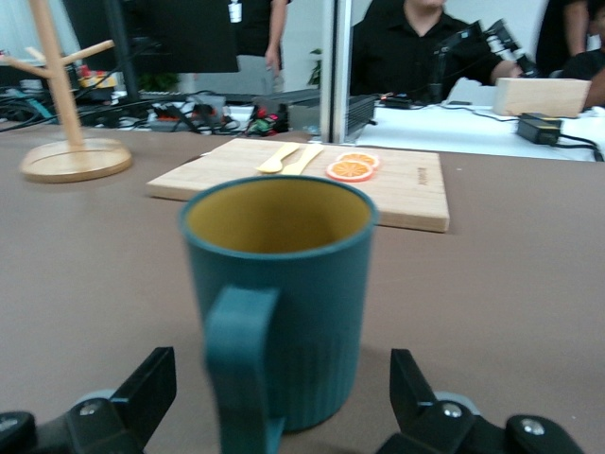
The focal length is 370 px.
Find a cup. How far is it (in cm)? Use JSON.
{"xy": [312, 284], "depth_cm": 12.8}
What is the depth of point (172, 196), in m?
0.414
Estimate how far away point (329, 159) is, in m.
0.498
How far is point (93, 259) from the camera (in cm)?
29.7
